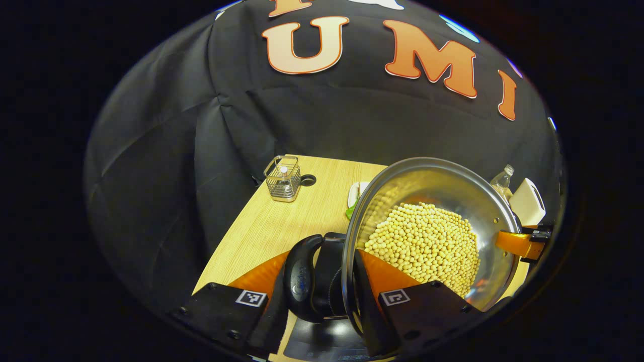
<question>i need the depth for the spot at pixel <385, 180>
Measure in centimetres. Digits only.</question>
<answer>15.6</answer>
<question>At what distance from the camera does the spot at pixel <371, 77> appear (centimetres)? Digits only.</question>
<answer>35.0</answer>
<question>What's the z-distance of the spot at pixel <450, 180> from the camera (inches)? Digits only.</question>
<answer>6.9</answer>
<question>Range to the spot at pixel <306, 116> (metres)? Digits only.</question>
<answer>0.520</answer>
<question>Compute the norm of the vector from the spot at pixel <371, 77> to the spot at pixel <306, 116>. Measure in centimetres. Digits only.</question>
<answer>27.0</answer>
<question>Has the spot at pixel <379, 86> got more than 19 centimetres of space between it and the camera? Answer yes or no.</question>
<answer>yes</answer>
